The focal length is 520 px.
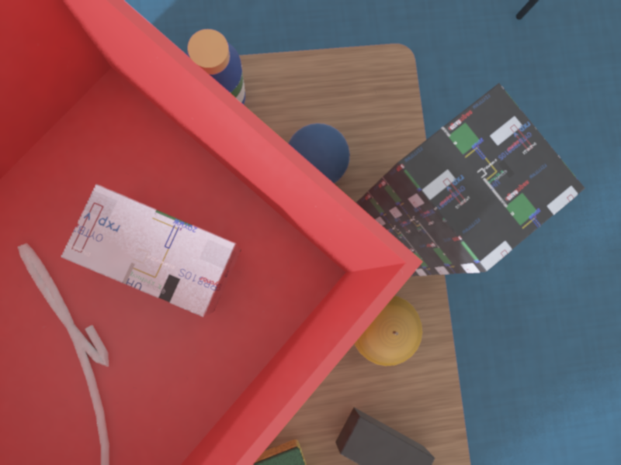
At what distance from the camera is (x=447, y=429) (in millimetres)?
478

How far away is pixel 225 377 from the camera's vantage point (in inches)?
18.31

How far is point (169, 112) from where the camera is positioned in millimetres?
453

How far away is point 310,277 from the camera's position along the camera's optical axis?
480 mm

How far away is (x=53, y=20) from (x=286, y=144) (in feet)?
0.76

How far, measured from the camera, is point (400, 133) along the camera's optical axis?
0.50 metres

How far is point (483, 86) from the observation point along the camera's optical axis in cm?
51.5

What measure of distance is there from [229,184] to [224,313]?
117 millimetres

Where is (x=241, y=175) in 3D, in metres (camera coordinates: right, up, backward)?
(-0.059, 0.049, -0.449)

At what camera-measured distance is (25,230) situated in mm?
465

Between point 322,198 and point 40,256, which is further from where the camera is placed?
point 40,256

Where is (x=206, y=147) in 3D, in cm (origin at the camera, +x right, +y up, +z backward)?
(-9.3, 7.6, -46.9)

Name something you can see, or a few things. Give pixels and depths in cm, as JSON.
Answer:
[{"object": "ball", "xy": [323, 149], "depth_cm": 43.7}, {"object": "box", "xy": [472, 188], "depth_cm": 29.4}]

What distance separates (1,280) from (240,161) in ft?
0.81

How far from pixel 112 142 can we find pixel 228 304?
182 mm

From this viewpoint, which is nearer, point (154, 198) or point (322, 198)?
point (322, 198)

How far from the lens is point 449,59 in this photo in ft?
1.69

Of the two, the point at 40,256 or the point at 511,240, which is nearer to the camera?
the point at 511,240
